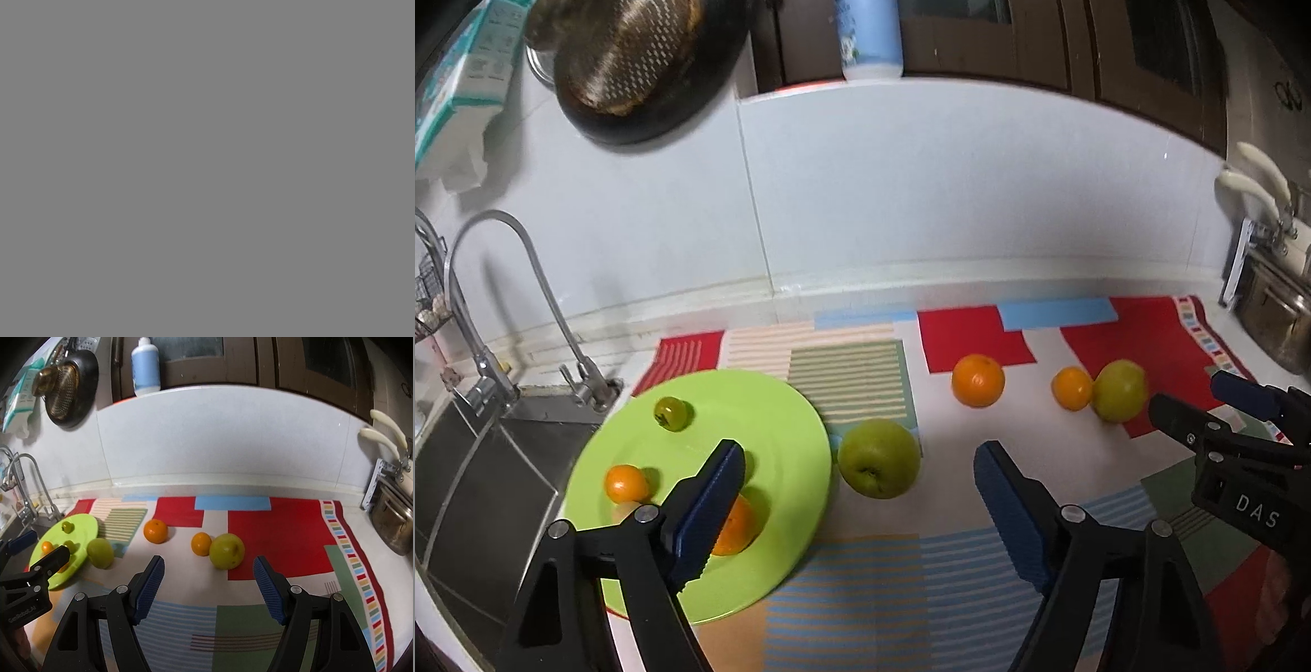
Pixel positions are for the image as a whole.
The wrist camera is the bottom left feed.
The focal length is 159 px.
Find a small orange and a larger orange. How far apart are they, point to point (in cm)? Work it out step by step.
Small orange: pixel (201, 540), depth ~ 22.5 cm
Larger orange: pixel (155, 531), depth ~ 24.2 cm
Gap across the image ~ 7.3 cm
Depth gap = 24.2 - 22.5 = 1.7 cm
Straight-line distance = sqrt(gap across the image**2 + depth gap**2) = sqrt(7.3**2 + 1.7**2) = 7.5 cm
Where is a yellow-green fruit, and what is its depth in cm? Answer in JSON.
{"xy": [227, 551], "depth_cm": 19.0}
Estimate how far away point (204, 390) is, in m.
0.227
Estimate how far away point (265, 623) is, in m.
0.145
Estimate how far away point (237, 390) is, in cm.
22.3
